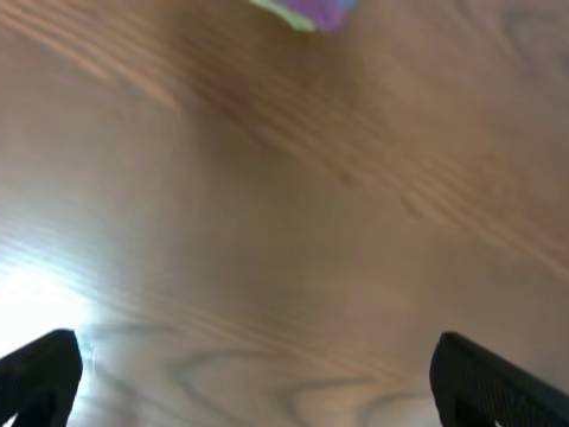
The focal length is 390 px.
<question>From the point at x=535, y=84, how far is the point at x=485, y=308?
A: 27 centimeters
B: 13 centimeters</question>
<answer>A</answer>
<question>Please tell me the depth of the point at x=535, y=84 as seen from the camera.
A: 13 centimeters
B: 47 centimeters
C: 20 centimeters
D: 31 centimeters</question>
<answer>B</answer>
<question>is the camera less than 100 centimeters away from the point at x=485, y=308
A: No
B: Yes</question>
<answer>B</answer>
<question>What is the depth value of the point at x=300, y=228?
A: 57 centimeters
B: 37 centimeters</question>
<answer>B</answer>
